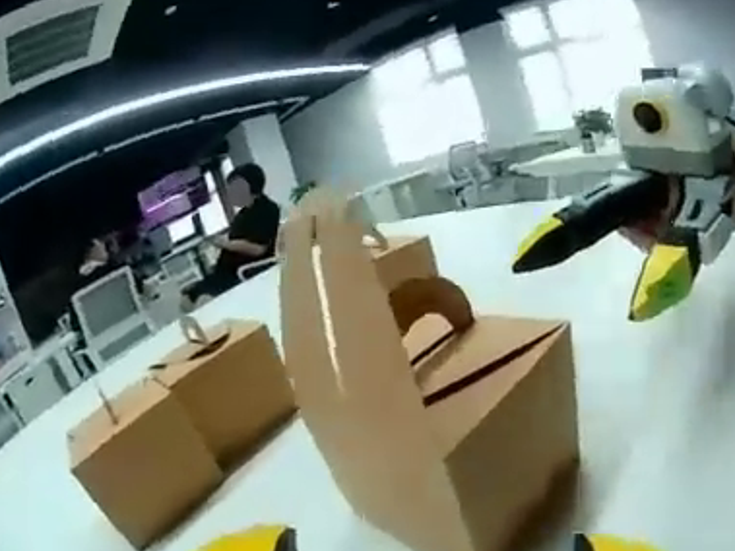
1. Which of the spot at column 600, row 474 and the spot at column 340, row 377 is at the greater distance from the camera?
the spot at column 600, row 474
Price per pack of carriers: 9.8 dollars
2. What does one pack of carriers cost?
One pack of carriers costs 9.8 dollars.
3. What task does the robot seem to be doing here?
It seems to be handling or folding up brown cardboard boxes on a table.
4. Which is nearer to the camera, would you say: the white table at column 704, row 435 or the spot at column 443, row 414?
the spot at column 443, row 414
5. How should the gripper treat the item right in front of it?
Grip it gently by the handle or flap so that the thin card doesn't bend or tear.
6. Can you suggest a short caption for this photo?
Robot grippers and cardboard boxes in an office
